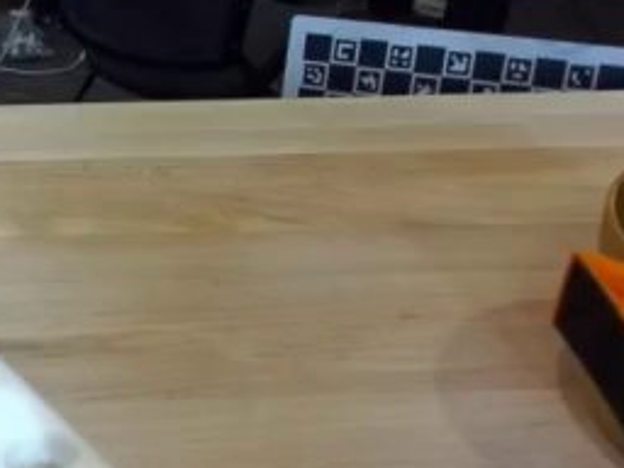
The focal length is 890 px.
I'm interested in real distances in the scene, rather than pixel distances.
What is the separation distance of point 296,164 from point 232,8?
113.0cm

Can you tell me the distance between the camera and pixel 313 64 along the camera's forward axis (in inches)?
65.32

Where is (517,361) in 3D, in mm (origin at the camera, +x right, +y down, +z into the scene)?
(95, 61, 447)

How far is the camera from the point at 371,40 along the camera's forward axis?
64.73 inches

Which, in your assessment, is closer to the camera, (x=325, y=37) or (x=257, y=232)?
(x=257, y=232)

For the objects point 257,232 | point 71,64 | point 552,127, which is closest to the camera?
point 257,232

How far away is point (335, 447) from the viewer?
0.389 meters

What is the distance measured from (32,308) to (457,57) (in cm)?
131.9

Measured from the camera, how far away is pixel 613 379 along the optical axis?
164mm

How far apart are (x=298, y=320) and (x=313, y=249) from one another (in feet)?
0.211

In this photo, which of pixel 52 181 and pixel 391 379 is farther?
pixel 52 181

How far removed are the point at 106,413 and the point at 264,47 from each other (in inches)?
54.87

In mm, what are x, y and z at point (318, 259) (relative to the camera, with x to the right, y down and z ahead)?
(2, 14, 504)

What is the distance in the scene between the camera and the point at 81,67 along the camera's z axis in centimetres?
277.9

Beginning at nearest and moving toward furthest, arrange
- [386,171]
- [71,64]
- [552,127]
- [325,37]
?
[386,171], [552,127], [325,37], [71,64]

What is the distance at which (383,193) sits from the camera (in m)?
0.569

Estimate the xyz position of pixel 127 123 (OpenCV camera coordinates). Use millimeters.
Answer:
(-132, -80, 624)

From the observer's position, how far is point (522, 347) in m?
0.458

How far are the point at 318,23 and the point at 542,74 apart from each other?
1.314ft

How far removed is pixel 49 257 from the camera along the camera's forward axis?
482mm

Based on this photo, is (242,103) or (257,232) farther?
(242,103)

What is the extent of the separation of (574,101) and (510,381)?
0.333 m

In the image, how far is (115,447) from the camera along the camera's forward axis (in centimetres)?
37.3
